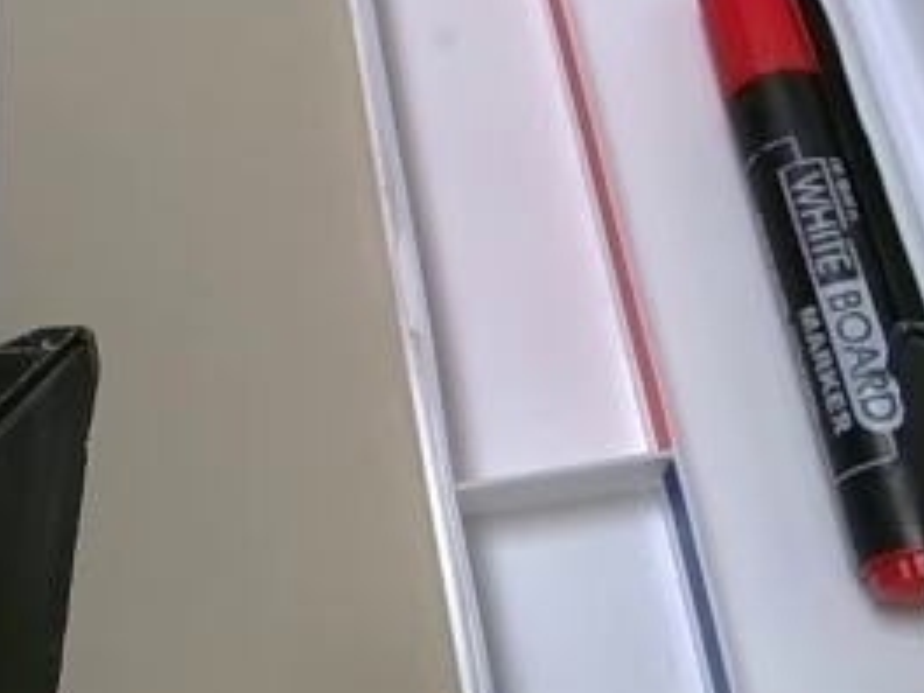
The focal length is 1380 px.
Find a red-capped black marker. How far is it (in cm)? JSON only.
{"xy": [841, 313], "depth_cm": 22.5}
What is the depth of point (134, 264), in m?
0.248
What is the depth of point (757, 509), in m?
0.222
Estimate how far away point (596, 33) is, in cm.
26.3
